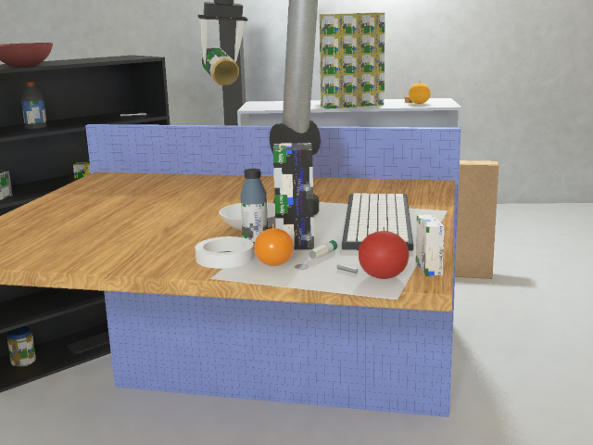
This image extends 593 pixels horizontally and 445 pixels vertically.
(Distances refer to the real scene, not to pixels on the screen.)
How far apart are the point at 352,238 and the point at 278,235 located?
17.0 cm

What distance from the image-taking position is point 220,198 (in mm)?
1697

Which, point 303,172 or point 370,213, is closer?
point 303,172

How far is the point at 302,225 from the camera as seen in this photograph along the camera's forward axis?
130.9 cm

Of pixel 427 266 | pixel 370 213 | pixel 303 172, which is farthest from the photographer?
pixel 370 213

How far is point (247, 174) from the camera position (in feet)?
4.273

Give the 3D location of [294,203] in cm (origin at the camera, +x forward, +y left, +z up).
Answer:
(129.7, 0.4, 3.4)

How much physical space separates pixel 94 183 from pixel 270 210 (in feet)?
2.023

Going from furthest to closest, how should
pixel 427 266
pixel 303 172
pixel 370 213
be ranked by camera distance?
pixel 370 213 → pixel 303 172 → pixel 427 266

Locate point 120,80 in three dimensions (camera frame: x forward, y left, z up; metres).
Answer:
(2.497, 0.610, 0.494)

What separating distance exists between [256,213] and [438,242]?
0.342 m

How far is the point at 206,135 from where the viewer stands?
6.289 feet

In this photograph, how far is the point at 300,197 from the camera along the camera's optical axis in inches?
50.95

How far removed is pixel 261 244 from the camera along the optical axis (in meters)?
1.217

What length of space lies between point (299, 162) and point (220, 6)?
59.5 cm

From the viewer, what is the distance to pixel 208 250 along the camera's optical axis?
130.7 cm

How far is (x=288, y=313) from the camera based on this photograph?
2.017 metres

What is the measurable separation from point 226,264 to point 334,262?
188 mm

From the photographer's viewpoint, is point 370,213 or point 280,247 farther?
point 370,213

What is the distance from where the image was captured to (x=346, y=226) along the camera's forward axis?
140.7 centimetres

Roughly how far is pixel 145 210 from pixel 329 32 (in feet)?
3.107

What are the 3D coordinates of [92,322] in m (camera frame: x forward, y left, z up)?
(2.612, 0.742, -0.362)
